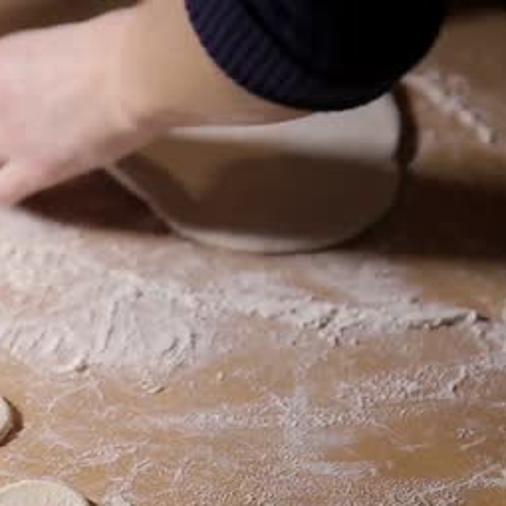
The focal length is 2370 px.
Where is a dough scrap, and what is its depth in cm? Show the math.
Location: (274, 179)
Opposite edges: (126, 185), (397, 167)
Span in pixels = √((397 - 126)² + (185 - 167)²) = 272 px
Physical span ≈ 16.4 cm
Distance = focal length · physical span / span in pixels = 2370 · 16.4 / 272 = 142.9 cm
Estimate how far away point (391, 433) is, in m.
1.26
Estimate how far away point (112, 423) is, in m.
1.27
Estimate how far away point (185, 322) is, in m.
1.34
